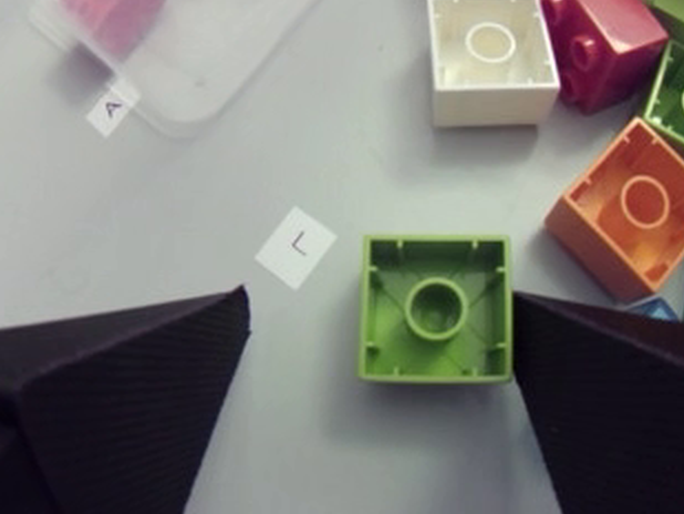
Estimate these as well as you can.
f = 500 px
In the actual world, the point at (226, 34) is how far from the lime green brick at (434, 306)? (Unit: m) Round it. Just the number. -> 0.11
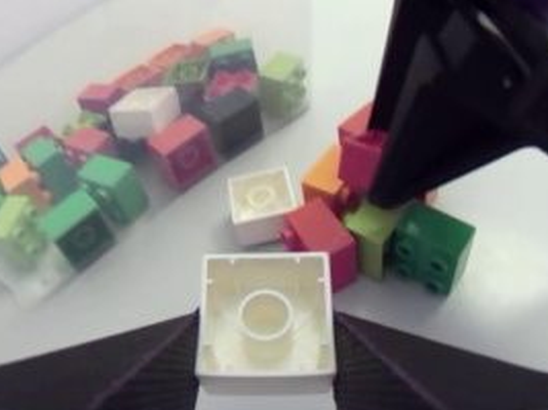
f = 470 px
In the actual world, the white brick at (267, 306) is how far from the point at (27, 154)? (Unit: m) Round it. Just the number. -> 0.14
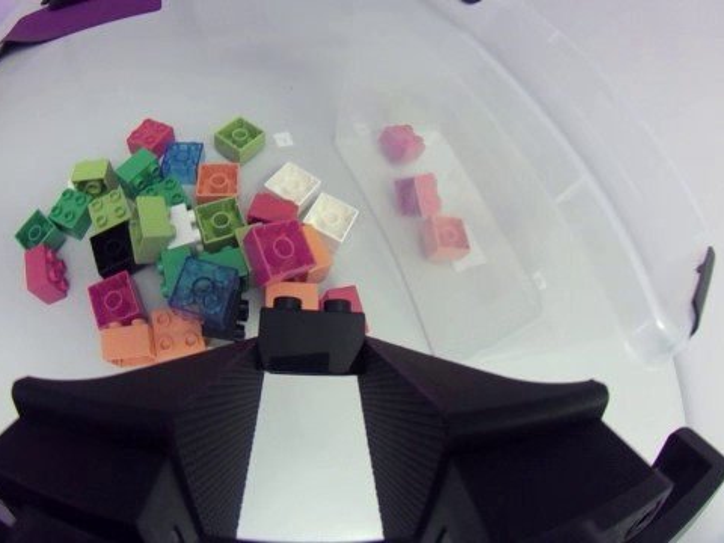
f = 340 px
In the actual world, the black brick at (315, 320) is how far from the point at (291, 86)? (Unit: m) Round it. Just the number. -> 0.32
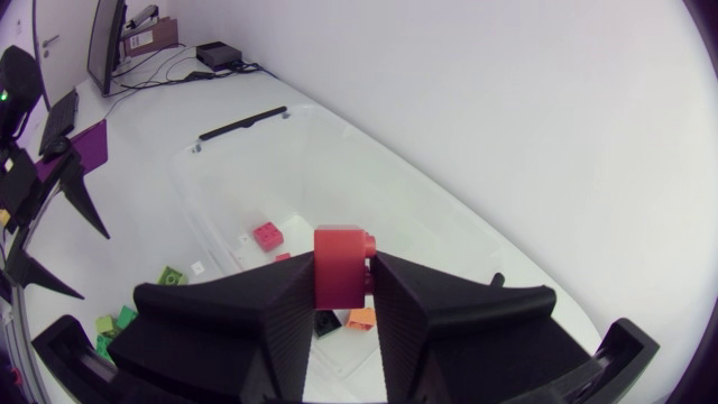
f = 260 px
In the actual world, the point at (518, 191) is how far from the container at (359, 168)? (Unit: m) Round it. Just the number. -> 0.34
